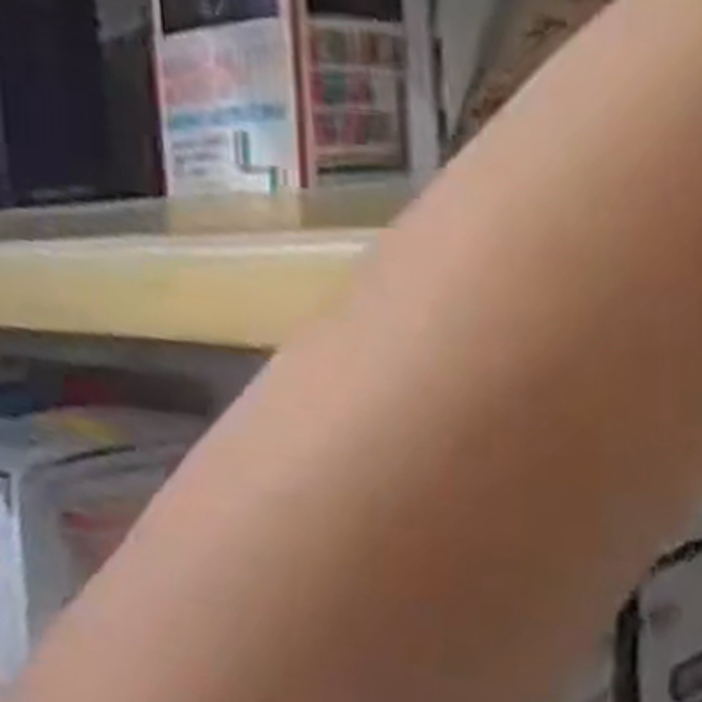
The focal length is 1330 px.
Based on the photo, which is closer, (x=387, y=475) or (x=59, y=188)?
(x=387, y=475)

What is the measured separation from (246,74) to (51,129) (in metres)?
0.358

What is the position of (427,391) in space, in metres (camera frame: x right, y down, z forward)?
(0.010, 0.005, 0.182)

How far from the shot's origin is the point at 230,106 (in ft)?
2.072

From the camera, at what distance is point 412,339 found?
0.596 feet

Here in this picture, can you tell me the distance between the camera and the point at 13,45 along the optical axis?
3.002 feet

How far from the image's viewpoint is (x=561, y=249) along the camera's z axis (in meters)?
0.196

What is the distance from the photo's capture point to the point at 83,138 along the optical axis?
0.960m

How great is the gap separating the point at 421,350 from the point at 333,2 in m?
0.471

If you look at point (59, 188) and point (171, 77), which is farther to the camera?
point (59, 188)

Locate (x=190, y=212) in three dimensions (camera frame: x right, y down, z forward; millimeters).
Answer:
(-81, -70, 664)

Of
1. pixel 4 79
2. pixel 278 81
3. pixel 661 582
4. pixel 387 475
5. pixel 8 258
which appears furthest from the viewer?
pixel 4 79

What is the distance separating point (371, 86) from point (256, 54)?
0.059m

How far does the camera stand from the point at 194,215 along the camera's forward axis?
26.17 inches

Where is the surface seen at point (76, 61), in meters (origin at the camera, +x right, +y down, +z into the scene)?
(-0.200, -0.211, 0.953)

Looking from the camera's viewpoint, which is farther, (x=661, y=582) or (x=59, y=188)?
(x=59, y=188)

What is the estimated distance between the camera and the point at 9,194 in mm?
926

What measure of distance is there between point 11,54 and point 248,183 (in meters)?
0.370

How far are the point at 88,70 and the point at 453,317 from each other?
82.8 cm

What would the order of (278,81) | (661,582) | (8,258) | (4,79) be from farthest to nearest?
(4,79)
(8,258)
(278,81)
(661,582)

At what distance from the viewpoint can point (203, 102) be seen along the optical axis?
64.0cm

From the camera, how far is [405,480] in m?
0.178

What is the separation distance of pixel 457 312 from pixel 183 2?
19.30 inches
